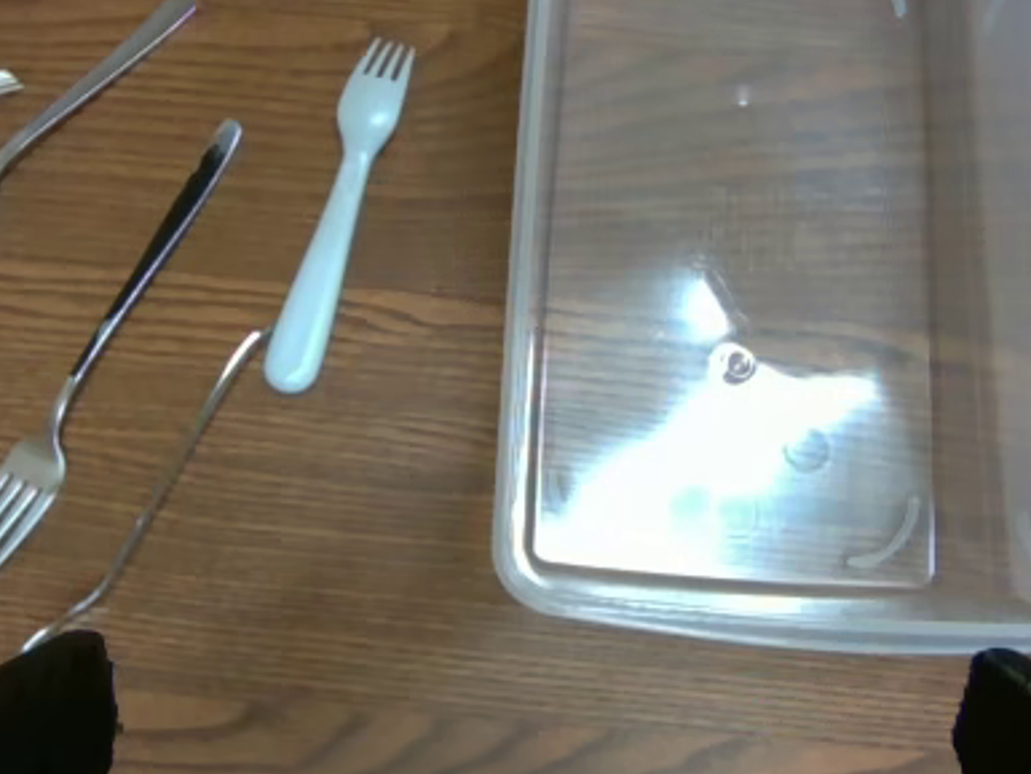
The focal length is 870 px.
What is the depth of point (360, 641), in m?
0.325
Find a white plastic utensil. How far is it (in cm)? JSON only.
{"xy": [368, 111], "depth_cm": 36.7}
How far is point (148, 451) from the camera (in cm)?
33.7
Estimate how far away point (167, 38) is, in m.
0.377
